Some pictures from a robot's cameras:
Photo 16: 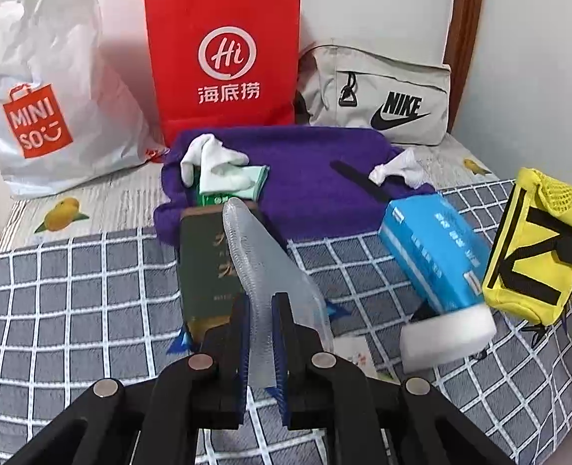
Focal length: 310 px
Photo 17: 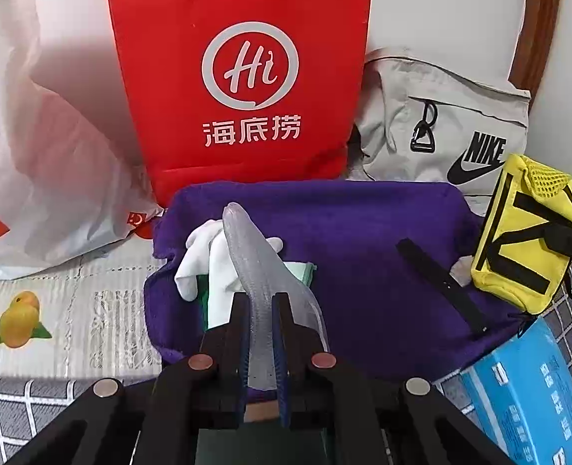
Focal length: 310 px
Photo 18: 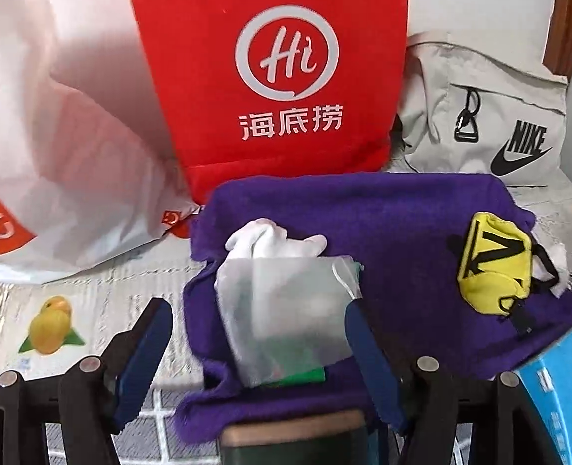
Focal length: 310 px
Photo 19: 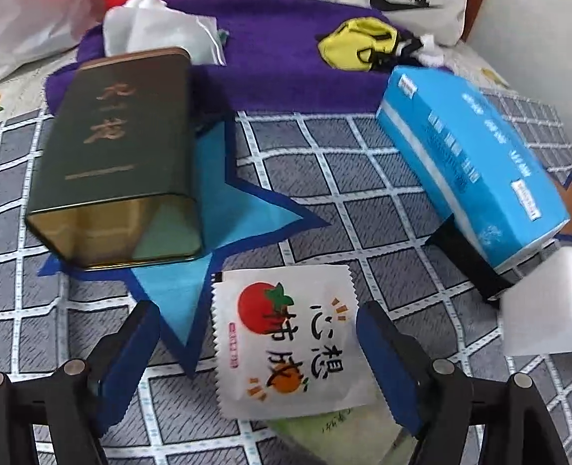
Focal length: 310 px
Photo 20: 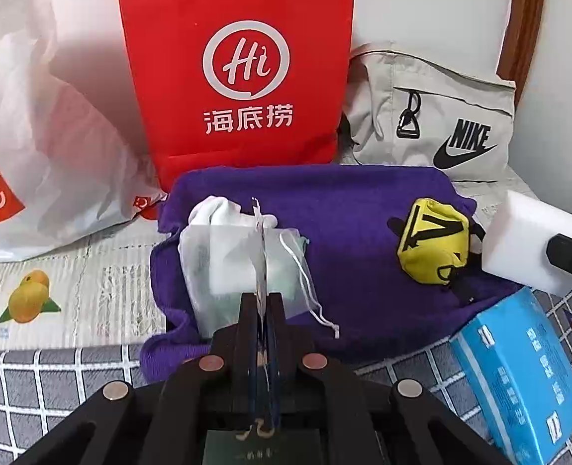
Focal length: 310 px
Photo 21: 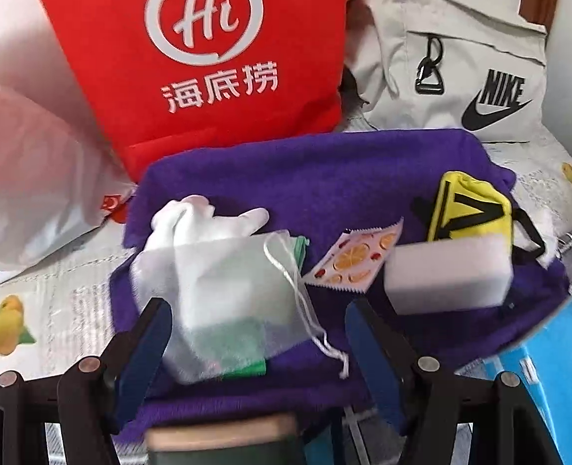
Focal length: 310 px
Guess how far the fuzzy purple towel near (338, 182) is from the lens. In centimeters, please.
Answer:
It's roughly 27.7 centimetres from the lens.
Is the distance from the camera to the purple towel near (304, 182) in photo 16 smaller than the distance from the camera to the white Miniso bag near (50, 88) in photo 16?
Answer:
No.
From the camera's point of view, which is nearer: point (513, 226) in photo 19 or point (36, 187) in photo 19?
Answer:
Point (36, 187) in photo 19 is nearer.
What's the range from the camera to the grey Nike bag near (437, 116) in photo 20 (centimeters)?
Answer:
35.0 centimetres.
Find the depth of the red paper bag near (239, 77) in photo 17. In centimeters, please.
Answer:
Maybe 24.0 centimetres.
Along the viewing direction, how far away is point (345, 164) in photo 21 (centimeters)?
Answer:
Close to 28.2 centimetres.
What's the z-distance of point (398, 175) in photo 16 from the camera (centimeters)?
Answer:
42.8 centimetres, roughly.
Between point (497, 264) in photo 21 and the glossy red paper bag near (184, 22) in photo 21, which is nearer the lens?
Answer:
The nearer one is point (497, 264) in photo 21.
